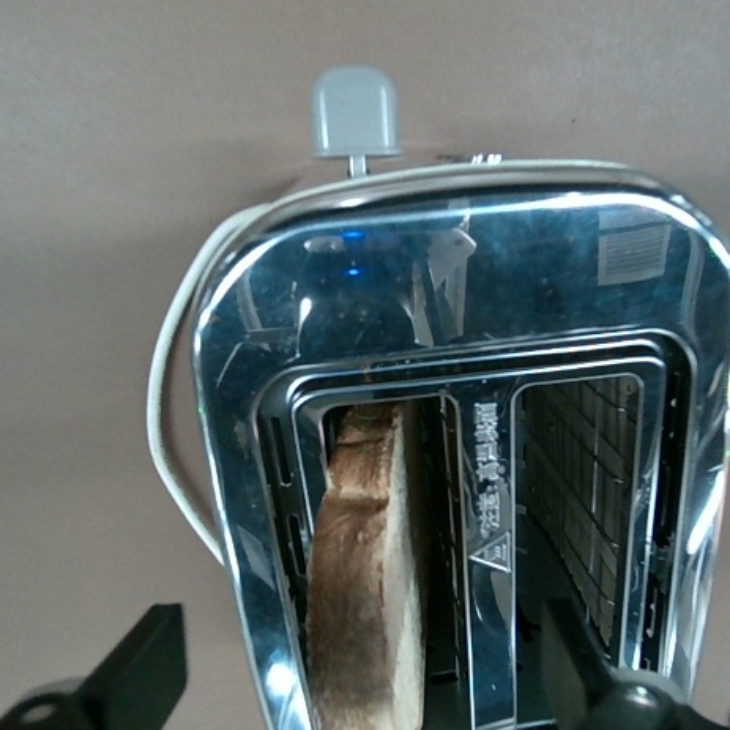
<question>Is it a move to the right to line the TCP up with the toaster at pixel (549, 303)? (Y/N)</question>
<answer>Y.</answer>
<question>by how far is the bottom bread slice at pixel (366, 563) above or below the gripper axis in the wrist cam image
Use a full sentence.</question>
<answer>Viewed through the wrist-mounted camera, the bottom bread slice at pixel (366, 563) is displaced vertically from the gripper's boresight by 2.3 centimetres up.</answer>
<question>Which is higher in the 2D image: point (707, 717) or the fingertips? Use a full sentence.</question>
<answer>In the 2D image, the fingertips appear higher than point (707, 717).</answer>
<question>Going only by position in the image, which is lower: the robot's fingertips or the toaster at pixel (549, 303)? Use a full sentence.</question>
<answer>In the image, the robot's fingertips appear lower than the toaster at pixel (549, 303).</answer>
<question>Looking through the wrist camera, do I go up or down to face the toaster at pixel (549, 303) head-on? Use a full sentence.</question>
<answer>For pointing at the toaster at pixel (549, 303), the required shift in the wrist image is up.</answer>
